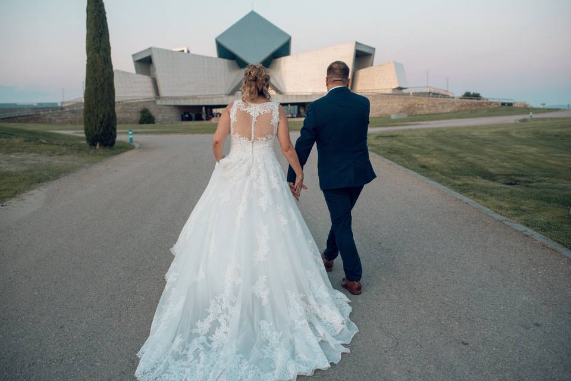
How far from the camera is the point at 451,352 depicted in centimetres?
285

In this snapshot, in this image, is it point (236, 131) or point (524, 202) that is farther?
point (524, 202)

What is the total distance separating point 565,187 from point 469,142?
7.72m

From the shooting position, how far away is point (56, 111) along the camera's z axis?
42.5m

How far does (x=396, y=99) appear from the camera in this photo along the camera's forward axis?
162ft

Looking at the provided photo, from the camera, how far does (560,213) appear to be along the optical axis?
6195 millimetres

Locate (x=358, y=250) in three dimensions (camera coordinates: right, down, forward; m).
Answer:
(0.94, 0.78, 4.96)

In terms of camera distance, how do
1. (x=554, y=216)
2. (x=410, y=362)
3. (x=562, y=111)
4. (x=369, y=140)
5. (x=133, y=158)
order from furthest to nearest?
(x=562, y=111)
(x=369, y=140)
(x=133, y=158)
(x=554, y=216)
(x=410, y=362)

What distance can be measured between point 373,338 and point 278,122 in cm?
199

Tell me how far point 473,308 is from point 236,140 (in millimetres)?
2636

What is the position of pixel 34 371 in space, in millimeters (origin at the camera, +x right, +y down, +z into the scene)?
(-1786, 1283, 2717)

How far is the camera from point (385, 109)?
50.2m

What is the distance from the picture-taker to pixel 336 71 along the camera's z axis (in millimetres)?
3629

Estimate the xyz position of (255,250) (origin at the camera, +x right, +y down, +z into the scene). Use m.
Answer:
(-0.25, 0.50, 3.22)

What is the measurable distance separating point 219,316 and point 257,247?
624 millimetres

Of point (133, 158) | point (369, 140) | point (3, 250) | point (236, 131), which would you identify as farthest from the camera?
point (369, 140)

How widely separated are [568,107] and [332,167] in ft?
191

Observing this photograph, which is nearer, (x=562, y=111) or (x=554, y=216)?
(x=554, y=216)

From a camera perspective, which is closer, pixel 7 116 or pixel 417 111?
pixel 7 116

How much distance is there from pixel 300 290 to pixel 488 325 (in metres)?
1.59

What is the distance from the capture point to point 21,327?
3262 millimetres

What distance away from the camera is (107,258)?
15.7ft

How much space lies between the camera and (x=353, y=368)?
2715 millimetres
